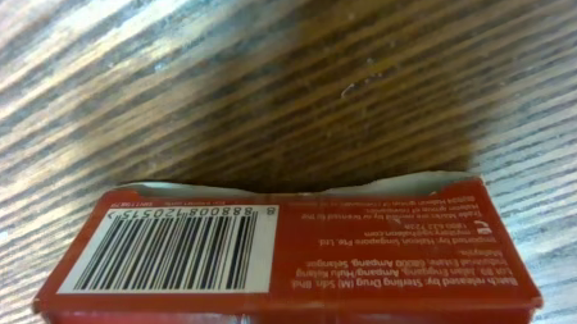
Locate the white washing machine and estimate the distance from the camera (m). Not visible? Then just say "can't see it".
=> can't see it
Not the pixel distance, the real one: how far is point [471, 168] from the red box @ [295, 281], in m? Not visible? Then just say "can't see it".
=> 0.041 metres
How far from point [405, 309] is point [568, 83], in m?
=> 0.045 metres
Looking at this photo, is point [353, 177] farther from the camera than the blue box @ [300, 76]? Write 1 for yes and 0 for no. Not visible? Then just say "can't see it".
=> can't see it
